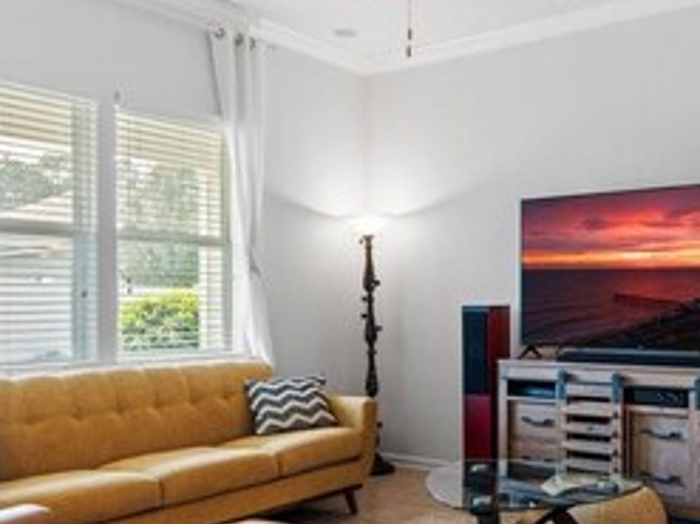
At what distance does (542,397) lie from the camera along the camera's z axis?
4.43 metres

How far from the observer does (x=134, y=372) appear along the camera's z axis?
4.23 m

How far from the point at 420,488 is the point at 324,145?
7.90ft

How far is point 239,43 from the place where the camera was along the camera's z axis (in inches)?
199

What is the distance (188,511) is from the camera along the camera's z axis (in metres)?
3.61

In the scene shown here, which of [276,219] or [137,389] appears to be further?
[276,219]

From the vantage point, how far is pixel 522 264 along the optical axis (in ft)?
15.8

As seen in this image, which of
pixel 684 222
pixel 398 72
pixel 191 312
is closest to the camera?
pixel 684 222

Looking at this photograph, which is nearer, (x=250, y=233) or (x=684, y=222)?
(x=684, y=222)

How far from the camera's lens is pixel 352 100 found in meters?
5.90

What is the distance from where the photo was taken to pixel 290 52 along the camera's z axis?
17.9ft

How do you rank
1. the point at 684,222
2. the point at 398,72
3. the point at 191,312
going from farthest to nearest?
the point at 398,72 > the point at 191,312 > the point at 684,222

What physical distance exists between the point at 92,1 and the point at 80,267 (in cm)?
139

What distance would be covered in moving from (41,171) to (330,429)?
1.98 m

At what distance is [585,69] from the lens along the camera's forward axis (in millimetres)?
4871

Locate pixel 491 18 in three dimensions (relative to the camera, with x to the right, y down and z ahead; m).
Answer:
(0.90, -1.49, 4.96)

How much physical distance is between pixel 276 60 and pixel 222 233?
1.20 metres

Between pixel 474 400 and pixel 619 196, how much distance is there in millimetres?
1458

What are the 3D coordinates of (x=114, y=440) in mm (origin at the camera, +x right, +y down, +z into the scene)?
(-1090, 858, 3970)

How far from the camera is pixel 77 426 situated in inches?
153

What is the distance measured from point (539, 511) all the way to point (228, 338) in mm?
2643

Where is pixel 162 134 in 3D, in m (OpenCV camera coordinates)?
(-1.03, -0.72, 4.83)

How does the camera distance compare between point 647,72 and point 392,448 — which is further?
point 392,448
